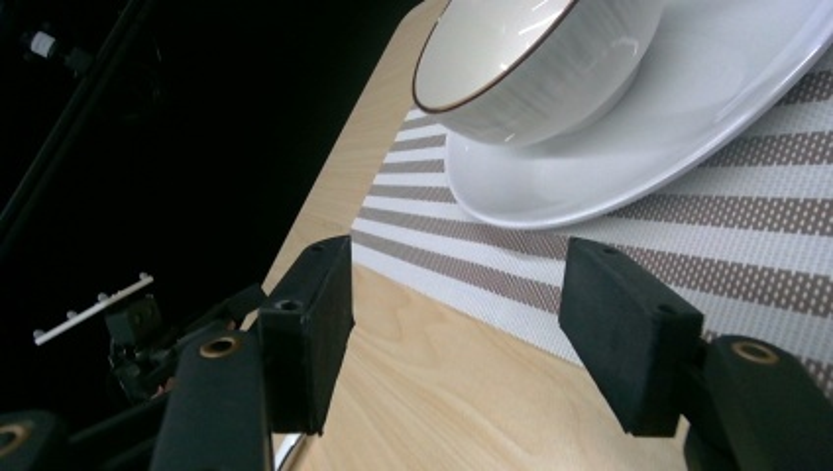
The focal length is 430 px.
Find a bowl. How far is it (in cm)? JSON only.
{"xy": [527, 63], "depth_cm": 14.3}
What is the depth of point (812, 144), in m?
0.128
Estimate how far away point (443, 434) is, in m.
0.193
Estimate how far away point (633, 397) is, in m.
0.074
